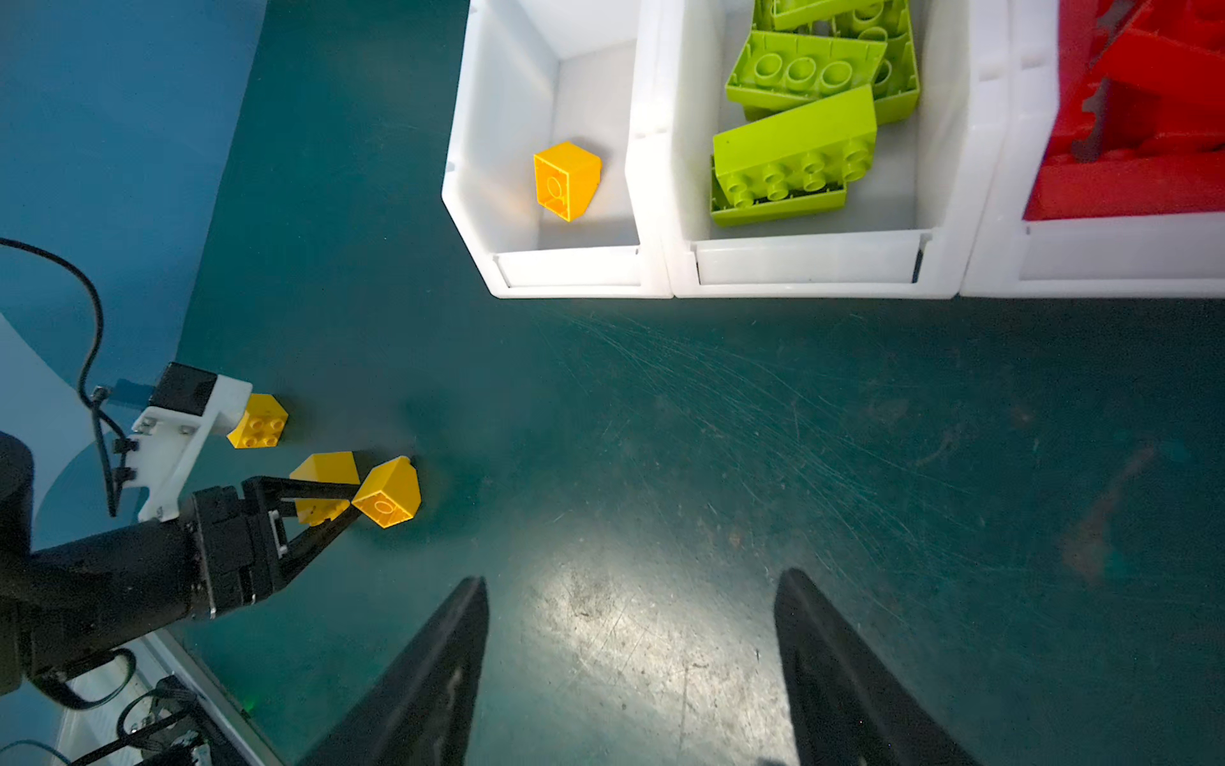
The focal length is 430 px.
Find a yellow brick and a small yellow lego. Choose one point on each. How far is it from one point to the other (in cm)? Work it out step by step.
Yellow brick: pixel (329, 466), depth ≈ 32.6 cm
Small yellow lego: pixel (389, 496), depth ≈ 30.1 cm
Difference across the image ≈ 6.0 cm
Depth difference = 32.6 - 30.1 = 2.5 cm
Distance = √(difference across the image² + depth difference²) = √(6.0² + 2.5²) = 6.5 cm
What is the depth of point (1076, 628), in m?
0.168
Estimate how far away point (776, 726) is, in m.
0.206
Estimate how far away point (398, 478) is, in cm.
30.9
